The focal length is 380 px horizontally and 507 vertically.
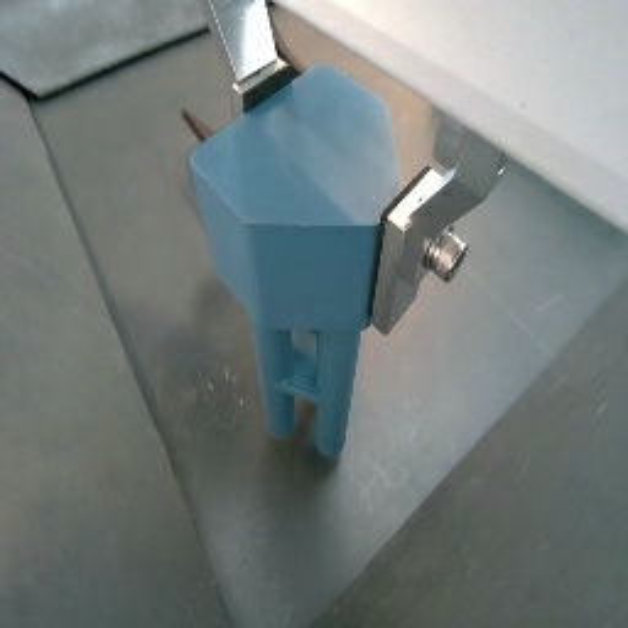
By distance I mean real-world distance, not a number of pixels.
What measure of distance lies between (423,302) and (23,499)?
0.264 m

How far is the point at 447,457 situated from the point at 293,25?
461mm

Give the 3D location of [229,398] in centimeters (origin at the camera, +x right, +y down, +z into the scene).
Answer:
(-5.4, 4.4, 26.6)

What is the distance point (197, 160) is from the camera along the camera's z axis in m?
0.133

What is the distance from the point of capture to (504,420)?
0.240m

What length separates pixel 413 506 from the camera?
0.230 metres

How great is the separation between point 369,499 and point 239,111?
18.0 cm

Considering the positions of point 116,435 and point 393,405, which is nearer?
point 116,435

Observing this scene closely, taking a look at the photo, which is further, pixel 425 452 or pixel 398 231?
pixel 425 452

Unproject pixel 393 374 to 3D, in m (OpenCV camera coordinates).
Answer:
(0.062, 0.032, 0.272)

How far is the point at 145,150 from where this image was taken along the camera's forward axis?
1.293 feet

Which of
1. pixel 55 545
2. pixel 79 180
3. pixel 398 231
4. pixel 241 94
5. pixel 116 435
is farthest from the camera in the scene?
pixel 79 180

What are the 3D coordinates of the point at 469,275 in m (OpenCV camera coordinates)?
(0.133, -0.023, 0.311)

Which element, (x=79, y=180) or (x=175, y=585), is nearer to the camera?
(x=175, y=585)

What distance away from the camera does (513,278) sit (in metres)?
0.309

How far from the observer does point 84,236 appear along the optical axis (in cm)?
34.0

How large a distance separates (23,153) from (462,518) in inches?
16.80

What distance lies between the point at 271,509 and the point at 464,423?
133mm

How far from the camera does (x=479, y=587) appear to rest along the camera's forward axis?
0.164 meters

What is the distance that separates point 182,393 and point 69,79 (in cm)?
36.4

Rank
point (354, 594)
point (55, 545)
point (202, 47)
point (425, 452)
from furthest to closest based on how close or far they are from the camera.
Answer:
point (202, 47) → point (425, 452) → point (354, 594) → point (55, 545)

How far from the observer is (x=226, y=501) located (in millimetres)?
235

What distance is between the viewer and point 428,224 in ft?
0.352
